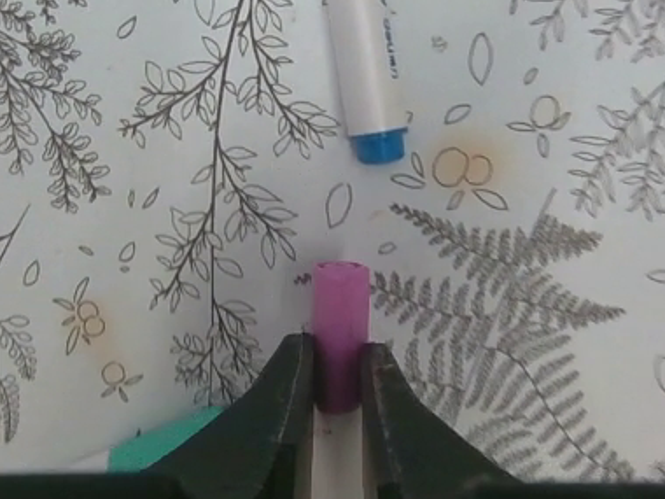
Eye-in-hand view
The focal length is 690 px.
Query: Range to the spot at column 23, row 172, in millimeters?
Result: 158 millimeters
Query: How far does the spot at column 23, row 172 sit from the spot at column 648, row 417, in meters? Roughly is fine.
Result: 0.16 meters
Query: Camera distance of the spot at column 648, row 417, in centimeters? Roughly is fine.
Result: 17 centimeters
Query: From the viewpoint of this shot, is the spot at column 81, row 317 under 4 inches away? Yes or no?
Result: no
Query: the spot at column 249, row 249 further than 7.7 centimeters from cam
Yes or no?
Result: yes
